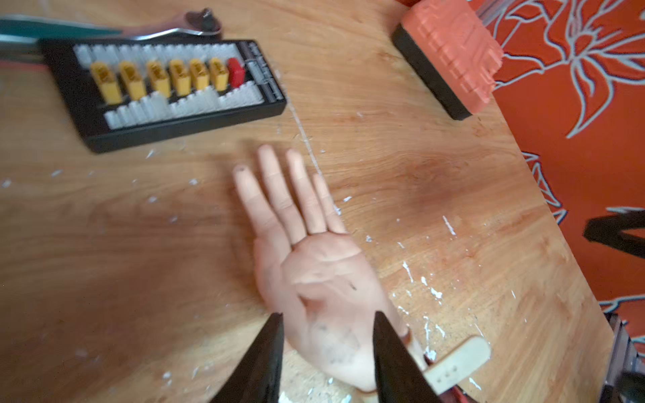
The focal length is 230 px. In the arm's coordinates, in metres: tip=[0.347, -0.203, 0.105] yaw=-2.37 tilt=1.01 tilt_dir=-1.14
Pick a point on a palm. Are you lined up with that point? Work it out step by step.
Palm: at (316, 279)
Spot straight below the gripper: (289, 319)
Offset right in the image ≈ 0.019 m
Offset up in the image ≈ 0.023 m
Image right, in the arm's axes = (cos(yaw), sin(yaw)) = (cos(-2.37), sin(-2.37)) = (-0.717, -0.697)
Image up, in the arm's axes = (-sin(yaw), cos(yaw)) = (0.697, -0.717)
Move = offset right × image right + offset up × image up = 0.019 × (-0.717, -0.697) + 0.023 × (0.697, -0.717) = (0.002, -0.030) m
New position = tip + move = (0.347, -0.203) + (0.002, -0.030) = (0.349, -0.233) m
Distance to move = √(0.002² + (-0.030)²) = 0.030 m
Lined up (within 0.02 m)? 0.030 ≥ 0.02, so no
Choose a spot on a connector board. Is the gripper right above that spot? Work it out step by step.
Connector board: at (180, 93)
Spot straight below the gripper: (289, 319)
Offset right in the image ≈ -0.090 m
Offset up in the image ≈ 0.139 m
Image right, in the arm's axes = (cos(yaw), sin(yaw)) = (cos(-2.37), sin(-2.37)) = (-0.717, -0.697)
Image up, in the arm's axes = (-sin(yaw), cos(yaw)) = (0.697, -0.717)
Move = offset right × image right + offset up × image up = -0.090 × (-0.717, -0.697) + 0.139 × (0.697, -0.717) = (0.161, -0.037) m
New position = tip + move = (0.347, -0.203) + (0.161, -0.037) = (0.508, -0.240) m
Distance to move = √(0.161² + (-0.037)²) = 0.165 m
Lined up (within 0.02 m)? 0.165 ≥ 0.02, so no
